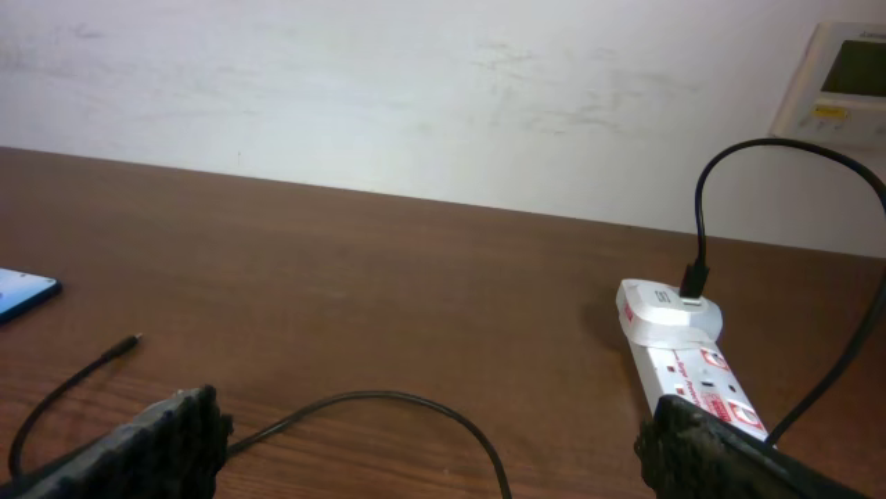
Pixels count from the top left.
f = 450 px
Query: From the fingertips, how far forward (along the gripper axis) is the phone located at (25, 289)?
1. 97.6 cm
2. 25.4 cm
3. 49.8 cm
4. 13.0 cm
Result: 2
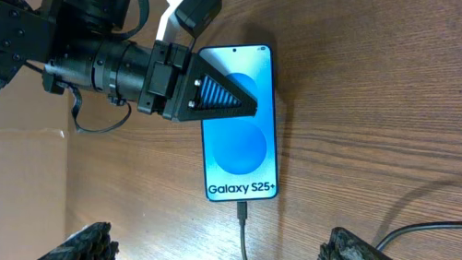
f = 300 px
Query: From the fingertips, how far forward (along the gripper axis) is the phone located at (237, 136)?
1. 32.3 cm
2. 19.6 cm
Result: 2
